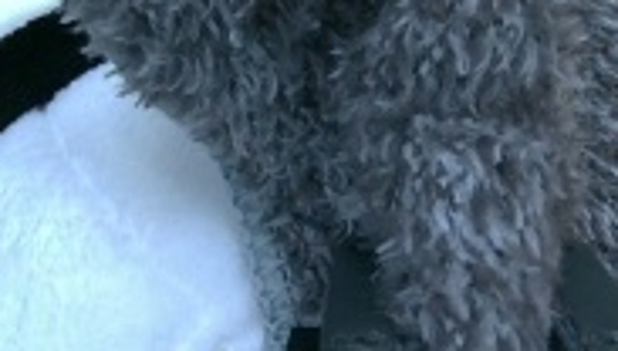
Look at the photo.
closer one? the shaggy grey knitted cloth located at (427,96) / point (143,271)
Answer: the shaggy grey knitted cloth located at (427,96)
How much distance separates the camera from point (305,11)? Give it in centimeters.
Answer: Looks like 10.8 centimeters.
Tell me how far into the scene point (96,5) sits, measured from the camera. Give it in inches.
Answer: Its depth is about 4.2 inches.
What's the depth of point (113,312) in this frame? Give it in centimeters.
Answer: It's roughly 12.8 centimeters from the lens.
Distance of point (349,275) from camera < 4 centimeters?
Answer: Nope
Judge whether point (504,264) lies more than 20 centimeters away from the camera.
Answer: Nope
